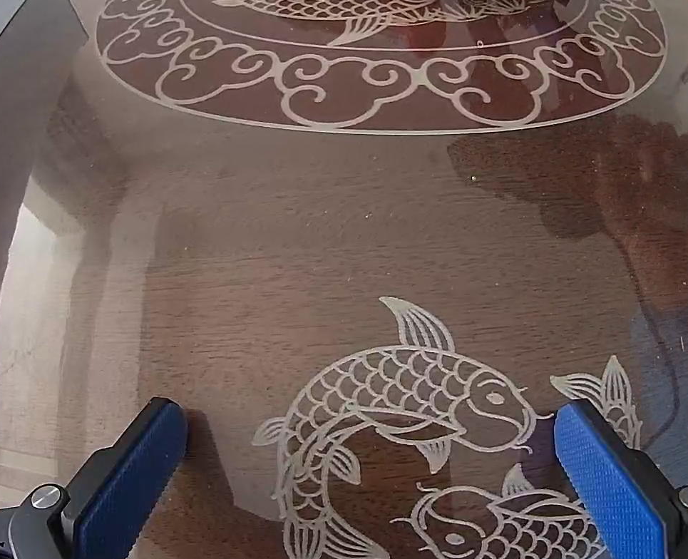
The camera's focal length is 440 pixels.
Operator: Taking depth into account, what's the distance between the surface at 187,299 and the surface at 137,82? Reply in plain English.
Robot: Approximately 4.6 inches.
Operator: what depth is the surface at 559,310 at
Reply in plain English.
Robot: Around 4.8 inches.
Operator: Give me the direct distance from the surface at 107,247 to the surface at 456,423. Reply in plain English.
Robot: Around 5.0 inches.
